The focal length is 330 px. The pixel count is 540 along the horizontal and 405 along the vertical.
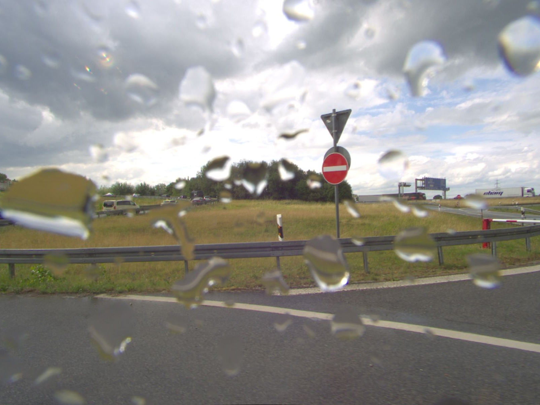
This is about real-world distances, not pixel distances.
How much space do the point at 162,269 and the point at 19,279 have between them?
3.27 m

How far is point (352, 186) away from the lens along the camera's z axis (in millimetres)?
7971

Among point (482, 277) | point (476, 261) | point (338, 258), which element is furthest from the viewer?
point (338, 258)

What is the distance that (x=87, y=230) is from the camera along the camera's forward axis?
80.7 feet

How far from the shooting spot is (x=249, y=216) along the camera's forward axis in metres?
35.3

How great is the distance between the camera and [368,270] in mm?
7373

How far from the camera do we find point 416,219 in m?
28.8

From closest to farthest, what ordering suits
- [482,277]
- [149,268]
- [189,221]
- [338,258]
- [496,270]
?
1. [482,277]
2. [496,270]
3. [149,268]
4. [338,258]
5. [189,221]

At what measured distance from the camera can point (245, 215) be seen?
3581cm

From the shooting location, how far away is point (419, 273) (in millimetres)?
7283

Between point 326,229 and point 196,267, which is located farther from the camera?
point 326,229

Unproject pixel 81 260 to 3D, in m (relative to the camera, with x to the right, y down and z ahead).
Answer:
(-3.97, 1.17, 6.82)

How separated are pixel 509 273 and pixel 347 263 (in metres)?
3.54

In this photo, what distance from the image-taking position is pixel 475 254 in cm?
971

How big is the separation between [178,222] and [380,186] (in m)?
26.1

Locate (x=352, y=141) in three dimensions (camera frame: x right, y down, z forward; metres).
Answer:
(1.94, -1.37, 7.89)

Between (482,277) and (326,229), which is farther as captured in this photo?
(326,229)

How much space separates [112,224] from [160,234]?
7.00m

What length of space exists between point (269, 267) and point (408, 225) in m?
19.8

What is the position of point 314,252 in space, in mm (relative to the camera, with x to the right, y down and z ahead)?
(951, 1048, 7146)

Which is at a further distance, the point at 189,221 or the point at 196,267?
the point at 189,221

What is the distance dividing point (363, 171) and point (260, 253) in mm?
3133

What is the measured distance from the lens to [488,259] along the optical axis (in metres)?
8.89
